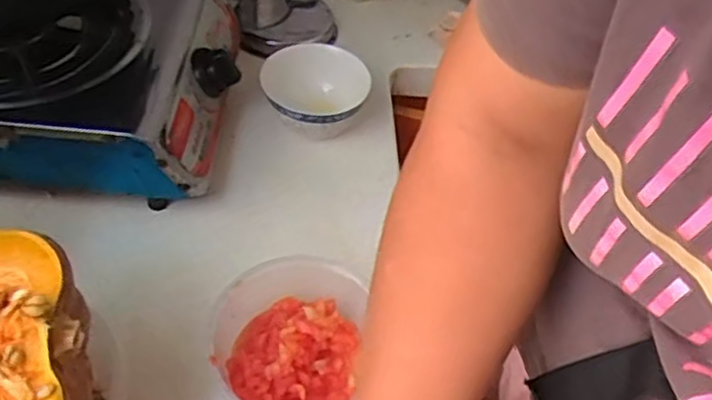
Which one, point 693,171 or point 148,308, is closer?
point 693,171

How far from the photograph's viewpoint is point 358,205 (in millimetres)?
662

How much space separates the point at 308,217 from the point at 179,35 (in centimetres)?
22.4

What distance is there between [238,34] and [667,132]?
605mm

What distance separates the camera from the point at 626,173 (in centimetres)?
25.0

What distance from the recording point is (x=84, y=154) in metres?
0.583

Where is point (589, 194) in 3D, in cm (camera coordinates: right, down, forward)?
(9.7, -0.2, 28.0)

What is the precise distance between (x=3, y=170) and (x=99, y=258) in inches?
4.43

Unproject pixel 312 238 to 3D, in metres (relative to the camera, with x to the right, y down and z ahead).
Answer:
(-0.041, 0.036, 0.634)

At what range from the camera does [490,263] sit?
337 mm

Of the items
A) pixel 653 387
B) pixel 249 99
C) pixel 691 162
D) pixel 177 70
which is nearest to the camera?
pixel 691 162

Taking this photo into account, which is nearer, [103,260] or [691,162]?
[691,162]

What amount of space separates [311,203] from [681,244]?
447 millimetres

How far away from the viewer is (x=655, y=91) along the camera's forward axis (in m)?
0.227

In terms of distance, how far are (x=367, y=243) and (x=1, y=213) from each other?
0.339 meters

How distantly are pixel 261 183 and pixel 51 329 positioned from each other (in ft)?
1.027

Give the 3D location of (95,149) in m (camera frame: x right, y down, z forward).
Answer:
(-0.224, -0.043, 0.580)

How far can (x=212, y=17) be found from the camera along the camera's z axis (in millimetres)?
715

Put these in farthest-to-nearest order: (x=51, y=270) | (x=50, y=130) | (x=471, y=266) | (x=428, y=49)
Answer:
(x=428, y=49), (x=50, y=130), (x=51, y=270), (x=471, y=266)

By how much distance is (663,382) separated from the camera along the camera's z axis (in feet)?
0.951

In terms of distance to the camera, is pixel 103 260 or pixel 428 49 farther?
pixel 428 49

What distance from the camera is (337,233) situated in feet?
2.095

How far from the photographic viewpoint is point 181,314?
1.871 ft
